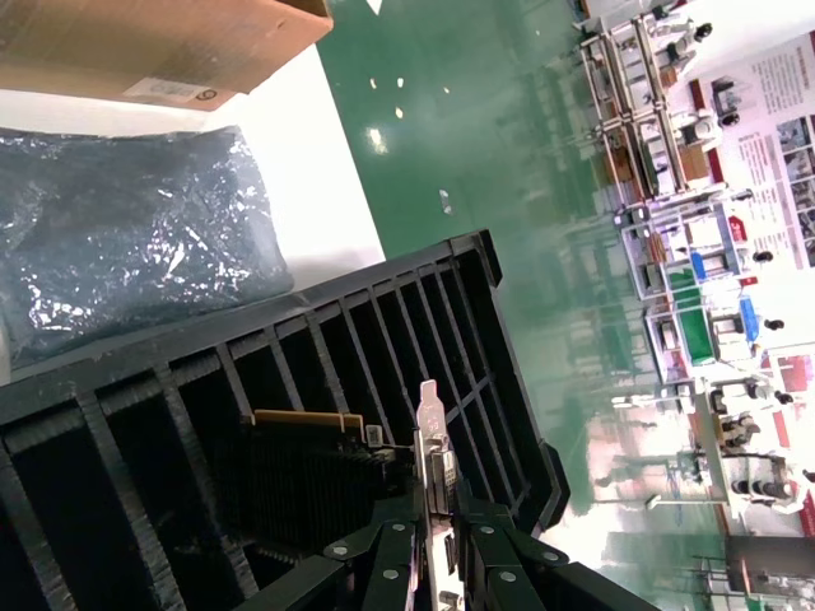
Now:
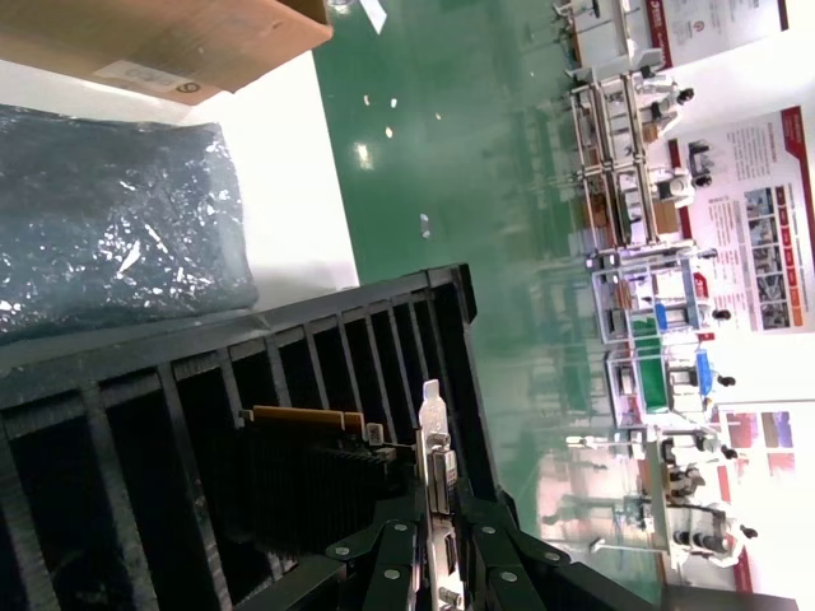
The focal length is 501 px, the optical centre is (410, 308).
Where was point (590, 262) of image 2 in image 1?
[618, 219]
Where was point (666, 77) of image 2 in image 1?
[680, 15]
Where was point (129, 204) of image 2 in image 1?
[169, 209]
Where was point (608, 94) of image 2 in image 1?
[620, 42]
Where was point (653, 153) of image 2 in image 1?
[674, 97]
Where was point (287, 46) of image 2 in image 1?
[292, 42]
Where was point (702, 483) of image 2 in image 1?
[757, 430]
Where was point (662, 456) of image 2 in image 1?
[712, 407]
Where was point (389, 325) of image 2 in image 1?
[418, 295]
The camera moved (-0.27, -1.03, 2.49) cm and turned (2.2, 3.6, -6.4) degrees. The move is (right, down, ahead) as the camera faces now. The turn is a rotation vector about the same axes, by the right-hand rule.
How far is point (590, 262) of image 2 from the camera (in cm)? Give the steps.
In image 1: (618, 219)
Lens distortion: small
Corrected for the turn = (618, 219) rotated by (-2.2, -3.6, 6.4) degrees = (588, 262)
Parallax in x = 588 - 590 = -2 px, too small to triangulate
Depth: about 593.9 cm
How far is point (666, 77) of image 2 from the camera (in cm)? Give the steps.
In image 1: (680, 15)
Lens distortion: small
Corrected for the turn = (680, 15) rotated by (-2.2, -3.6, 6.4) degrees = (664, 77)
Parallax in x = 664 - 666 = -2 px, too small to triangulate
Depth: about 585.1 cm
